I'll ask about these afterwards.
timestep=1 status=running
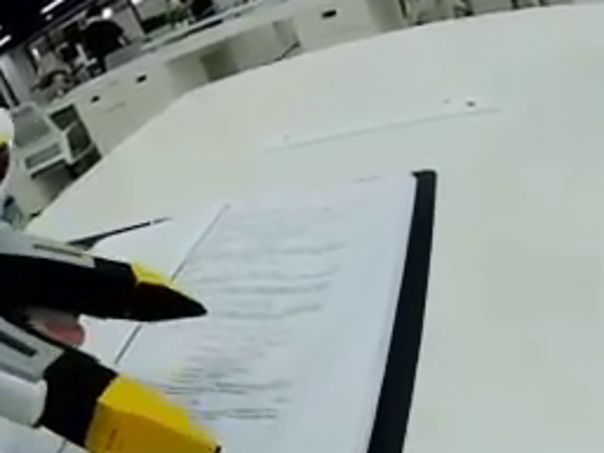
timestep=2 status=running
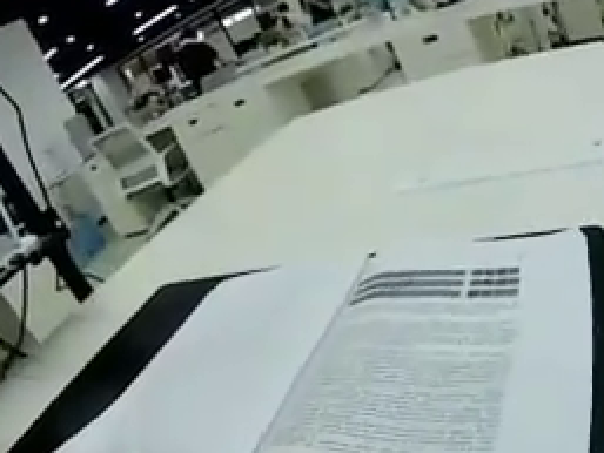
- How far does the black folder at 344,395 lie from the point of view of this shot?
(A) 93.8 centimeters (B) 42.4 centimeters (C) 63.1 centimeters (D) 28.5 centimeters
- (D)
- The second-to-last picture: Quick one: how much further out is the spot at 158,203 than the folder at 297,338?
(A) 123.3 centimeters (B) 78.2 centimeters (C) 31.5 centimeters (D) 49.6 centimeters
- (C)
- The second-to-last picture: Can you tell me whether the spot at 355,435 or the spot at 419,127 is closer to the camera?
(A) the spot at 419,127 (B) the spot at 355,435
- (B)
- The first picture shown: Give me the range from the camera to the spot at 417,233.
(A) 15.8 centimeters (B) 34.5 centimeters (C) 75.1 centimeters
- (B)
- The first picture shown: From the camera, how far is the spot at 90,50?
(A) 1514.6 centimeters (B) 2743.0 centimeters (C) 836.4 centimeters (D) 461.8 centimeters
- (D)
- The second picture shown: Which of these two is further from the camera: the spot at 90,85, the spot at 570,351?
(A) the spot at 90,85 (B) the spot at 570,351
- (A)
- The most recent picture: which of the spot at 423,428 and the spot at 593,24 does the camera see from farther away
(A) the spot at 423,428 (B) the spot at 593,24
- (B)
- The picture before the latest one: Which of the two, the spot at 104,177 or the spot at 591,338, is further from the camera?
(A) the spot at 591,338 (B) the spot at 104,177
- (B)
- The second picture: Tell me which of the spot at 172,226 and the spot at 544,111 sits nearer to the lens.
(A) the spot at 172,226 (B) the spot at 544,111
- (B)
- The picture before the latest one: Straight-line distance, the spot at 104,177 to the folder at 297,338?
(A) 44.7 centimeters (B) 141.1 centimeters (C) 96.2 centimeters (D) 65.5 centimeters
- (D)
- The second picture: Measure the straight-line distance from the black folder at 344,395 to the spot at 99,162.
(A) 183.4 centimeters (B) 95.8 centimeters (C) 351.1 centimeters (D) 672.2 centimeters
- (C)
